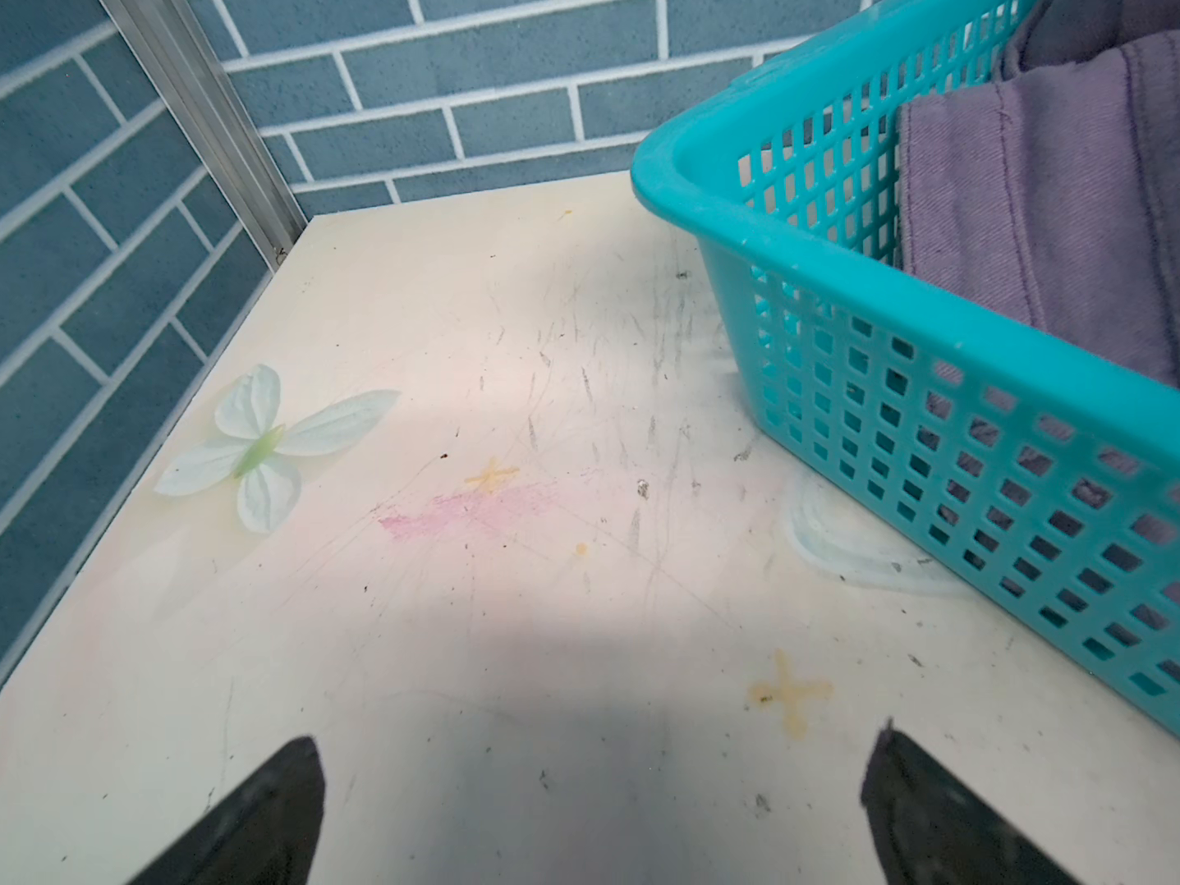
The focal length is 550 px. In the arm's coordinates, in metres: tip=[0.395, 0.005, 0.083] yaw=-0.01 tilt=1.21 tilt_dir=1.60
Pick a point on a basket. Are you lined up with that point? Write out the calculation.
Basket: at (932, 431)
Going straight down, the gripper lands at: (634, 813)
Offset right in the picture: about 0.086 m
Offset up in the picture: about 0.068 m
Picture right, in the arm's axes = (cos(yaw), sin(yaw)) = (cos(-0.01), sin(-0.01)) = (1.000, -0.010)
Picture up, in the arm's axes = (-sin(yaw), cos(yaw)) = (0.010, 1.000)
Move = offset right * picture right + offset up * picture up = 0.086 * (1.000, -0.010) + 0.068 * (0.010, 1.000) = (0.087, 0.067) m
Target = tip + move = (0.395, 0.005) + (0.087, 0.067) = (0.482, 0.072) m
Distance to move = sqrt(0.087^2 + 0.067^2) = 0.110 m
Lined up (within 0.02 m)? 0.110 >= 0.02, so no
